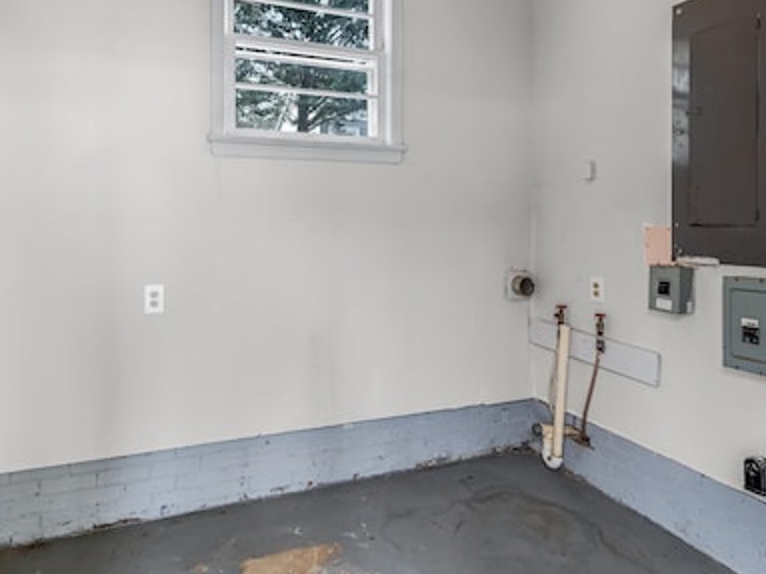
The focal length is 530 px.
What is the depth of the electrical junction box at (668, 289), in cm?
209.2
